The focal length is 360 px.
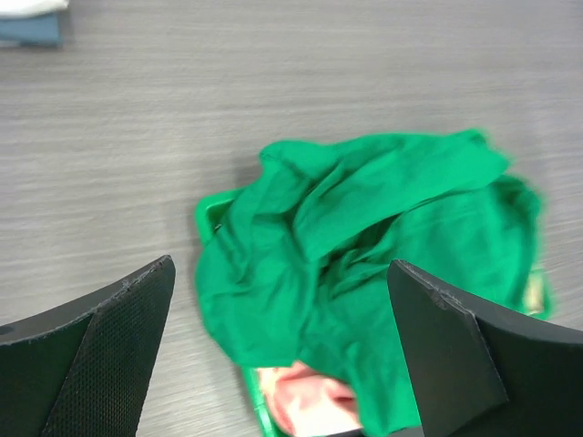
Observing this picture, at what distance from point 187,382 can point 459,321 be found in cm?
33.7

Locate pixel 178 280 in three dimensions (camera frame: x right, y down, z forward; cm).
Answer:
(-12.0, 6.3, 37.4)

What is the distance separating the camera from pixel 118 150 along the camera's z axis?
1.253 feet

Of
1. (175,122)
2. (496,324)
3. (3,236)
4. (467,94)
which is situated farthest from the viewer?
(467,94)

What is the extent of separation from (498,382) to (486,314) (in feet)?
0.06

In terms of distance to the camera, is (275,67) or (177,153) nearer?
(177,153)

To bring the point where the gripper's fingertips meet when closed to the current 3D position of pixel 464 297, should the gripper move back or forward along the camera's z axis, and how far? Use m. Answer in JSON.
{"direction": "back", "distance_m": 0.050}

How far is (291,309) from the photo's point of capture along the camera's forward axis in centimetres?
34.9

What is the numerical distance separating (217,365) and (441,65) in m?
0.51

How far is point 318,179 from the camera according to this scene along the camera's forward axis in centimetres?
34.6

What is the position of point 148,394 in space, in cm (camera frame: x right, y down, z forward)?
(-14.1, 17.1, 34.7)

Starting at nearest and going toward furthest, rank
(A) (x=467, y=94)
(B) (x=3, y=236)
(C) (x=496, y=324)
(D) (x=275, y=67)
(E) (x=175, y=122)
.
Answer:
1. (C) (x=496, y=324)
2. (B) (x=3, y=236)
3. (E) (x=175, y=122)
4. (D) (x=275, y=67)
5. (A) (x=467, y=94)

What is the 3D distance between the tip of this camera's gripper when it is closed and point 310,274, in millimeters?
203

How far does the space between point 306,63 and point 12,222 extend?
1.235 feet

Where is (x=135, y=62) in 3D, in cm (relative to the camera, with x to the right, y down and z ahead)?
(-17.9, -18.1, 40.4)

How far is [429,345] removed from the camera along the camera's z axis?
10.7cm

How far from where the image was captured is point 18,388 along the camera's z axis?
0.200 ft

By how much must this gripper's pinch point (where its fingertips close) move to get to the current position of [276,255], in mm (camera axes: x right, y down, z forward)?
(-12, 16, 205)

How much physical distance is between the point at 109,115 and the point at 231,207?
0.593 feet

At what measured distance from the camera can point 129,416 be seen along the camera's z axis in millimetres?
105

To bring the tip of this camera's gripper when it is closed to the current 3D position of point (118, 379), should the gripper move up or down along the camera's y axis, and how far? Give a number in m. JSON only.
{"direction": "down", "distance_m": 0.025}

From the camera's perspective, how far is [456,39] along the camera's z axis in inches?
21.40

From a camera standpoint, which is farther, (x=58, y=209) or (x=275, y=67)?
(x=275, y=67)

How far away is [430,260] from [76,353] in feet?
1.00

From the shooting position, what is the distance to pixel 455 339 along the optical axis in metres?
0.09

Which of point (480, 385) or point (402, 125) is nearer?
point (480, 385)

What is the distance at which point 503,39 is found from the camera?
571 mm
